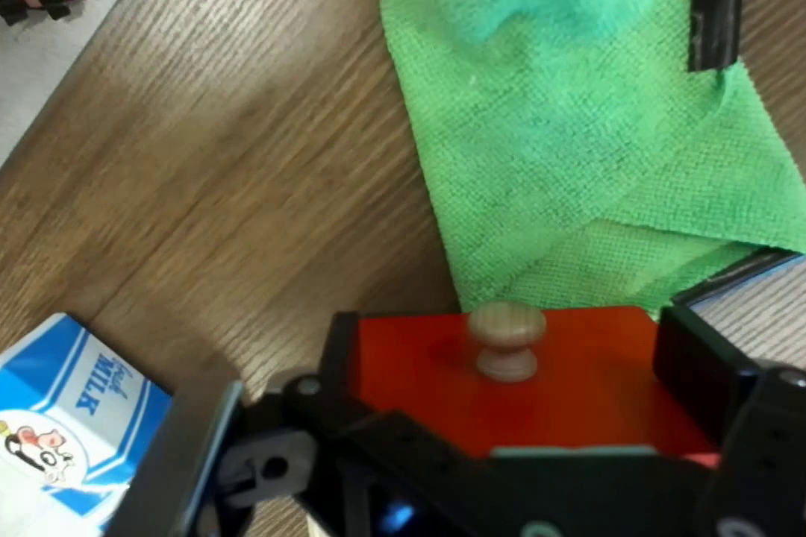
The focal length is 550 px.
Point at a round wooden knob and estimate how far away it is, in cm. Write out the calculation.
Pixel: (505, 323)
Edge pixels: (507, 301), (507, 381)
Size in the image = 381 - 301 = 80 px
True size ≈ 2.5 cm
Depth = focal length * true size / size in the image = 550 * 2.5 / 80 = 17.2 cm
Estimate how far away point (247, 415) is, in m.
0.112
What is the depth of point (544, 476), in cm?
9.0
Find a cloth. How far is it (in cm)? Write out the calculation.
Pixel: (615, 181)
Edge pixels: (426, 181), (753, 89)
Size in the image = sqrt((753 - 426)^2 + (181 - 89)^2) = 340 px
True size ≈ 11.1 cm
Depth = focal length * true size / size in the image = 550 * 11.1 / 340 = 18.0 cm
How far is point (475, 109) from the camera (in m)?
0.179
